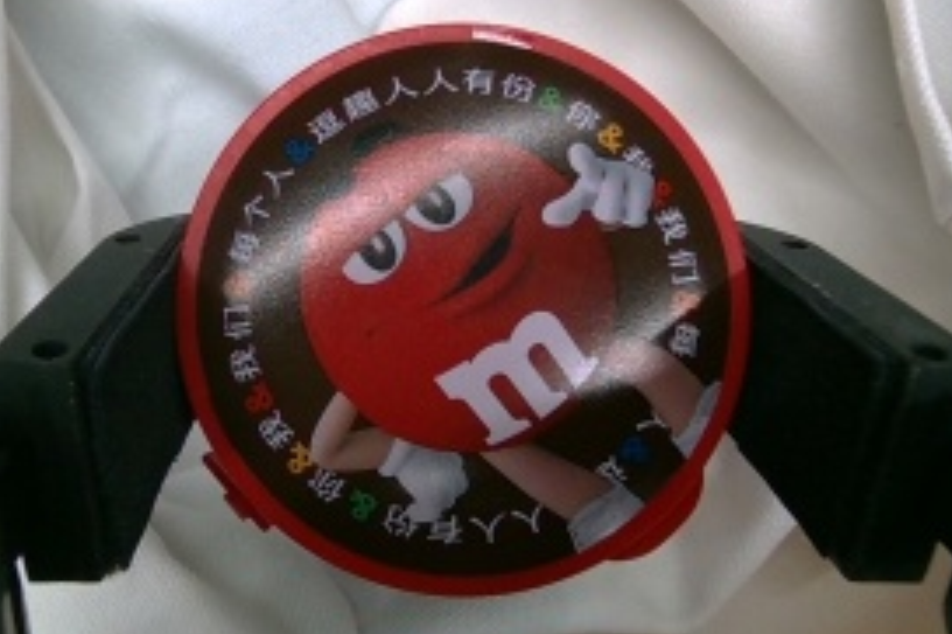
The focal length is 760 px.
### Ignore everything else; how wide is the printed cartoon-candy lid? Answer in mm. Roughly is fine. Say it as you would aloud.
fifty-seven millimetres

